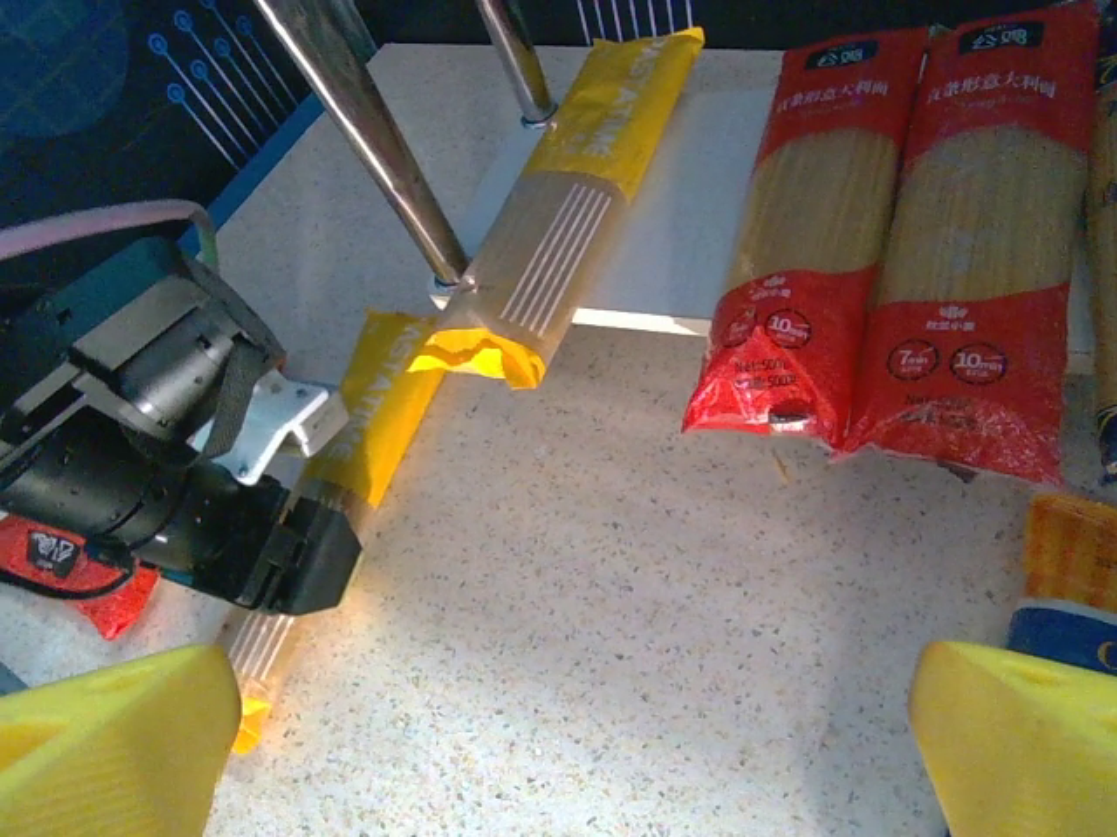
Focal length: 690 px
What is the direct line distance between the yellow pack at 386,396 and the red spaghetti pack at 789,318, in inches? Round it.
roughly 11 inches
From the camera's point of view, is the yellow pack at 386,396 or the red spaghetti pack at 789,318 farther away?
The yellow pack.
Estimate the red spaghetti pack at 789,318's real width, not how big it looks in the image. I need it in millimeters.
I'd estimate 70 millimeters.
